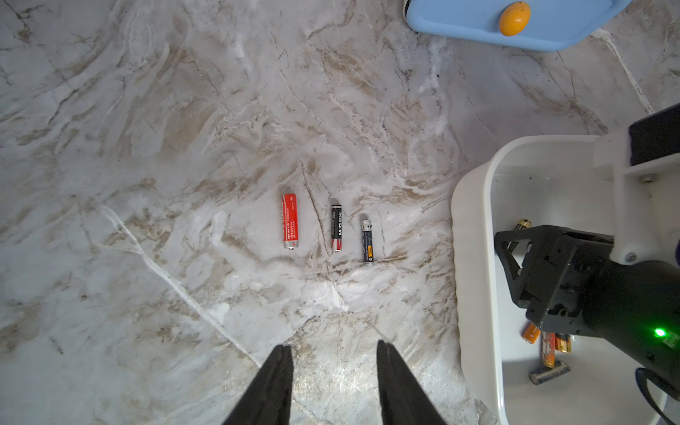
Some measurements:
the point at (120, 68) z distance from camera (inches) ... 8.6
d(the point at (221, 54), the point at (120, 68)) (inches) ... 3.5
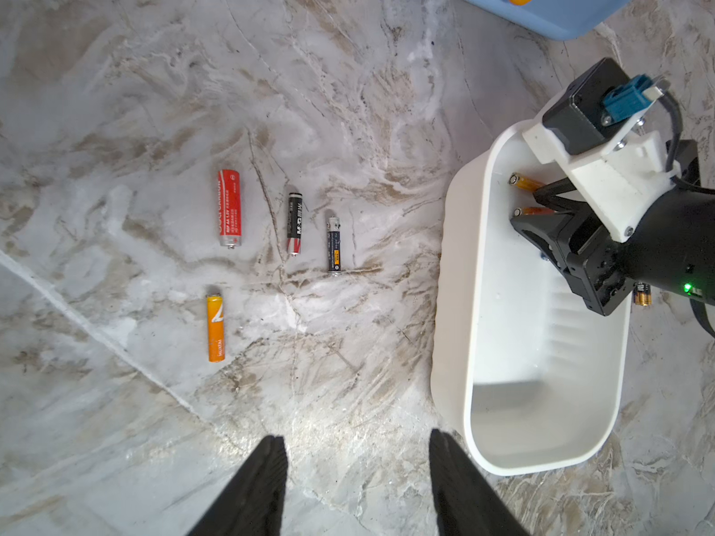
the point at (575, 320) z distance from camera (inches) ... 11.2
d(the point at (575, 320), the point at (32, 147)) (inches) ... 16.9
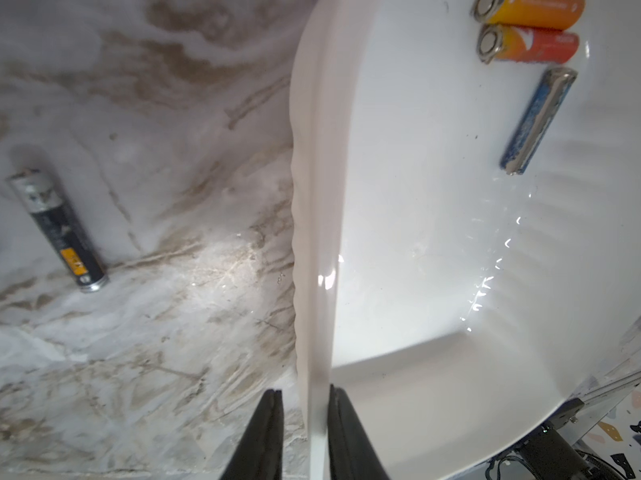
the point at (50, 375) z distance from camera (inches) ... 4.6
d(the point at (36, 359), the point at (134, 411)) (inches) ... 2.3
